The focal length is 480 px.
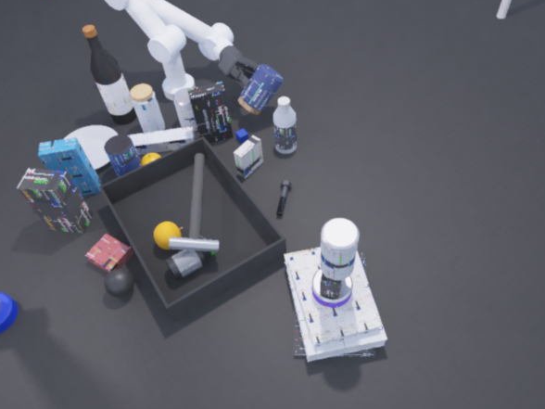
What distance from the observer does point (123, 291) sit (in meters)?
1.06

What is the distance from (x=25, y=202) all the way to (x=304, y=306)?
2.684 ft

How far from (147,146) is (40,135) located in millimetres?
362

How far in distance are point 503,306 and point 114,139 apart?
1023 mm

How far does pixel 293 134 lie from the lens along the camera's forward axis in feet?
4.22

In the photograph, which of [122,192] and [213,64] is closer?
[122,192]

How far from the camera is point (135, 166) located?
1.28 metres

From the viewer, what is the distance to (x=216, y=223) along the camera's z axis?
1.20 m

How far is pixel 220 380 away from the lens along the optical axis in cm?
97.2

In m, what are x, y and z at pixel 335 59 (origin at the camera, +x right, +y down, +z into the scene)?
(0.206, -0.476, 1.570)

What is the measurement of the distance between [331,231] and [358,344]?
0.27m

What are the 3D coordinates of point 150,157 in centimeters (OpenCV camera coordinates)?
(-32.7, -12.7, 128.2)

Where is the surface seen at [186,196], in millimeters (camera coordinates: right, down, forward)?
(-227, -22, 1262)

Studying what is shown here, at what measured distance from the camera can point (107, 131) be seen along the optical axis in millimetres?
1405

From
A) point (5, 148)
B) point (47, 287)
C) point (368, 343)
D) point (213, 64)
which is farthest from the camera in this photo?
point (213, 64)

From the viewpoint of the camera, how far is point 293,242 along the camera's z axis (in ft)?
3.80

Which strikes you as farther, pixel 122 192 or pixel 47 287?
pixel 122 192

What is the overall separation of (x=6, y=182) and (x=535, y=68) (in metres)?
1.61

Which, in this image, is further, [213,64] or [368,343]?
[213,64]

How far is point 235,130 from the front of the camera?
1.40 metres

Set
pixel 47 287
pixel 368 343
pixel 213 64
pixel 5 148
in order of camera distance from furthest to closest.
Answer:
pixel 213 64
pixel 5 148
pixel 47 287
pixel 368 343

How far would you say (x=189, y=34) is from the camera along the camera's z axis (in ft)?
4.61

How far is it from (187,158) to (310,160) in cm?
33.5
